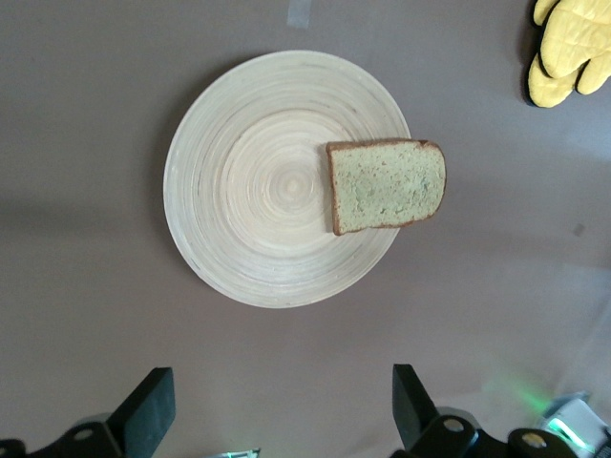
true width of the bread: 0.140 meters
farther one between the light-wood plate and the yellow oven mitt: the yellow oven mitt
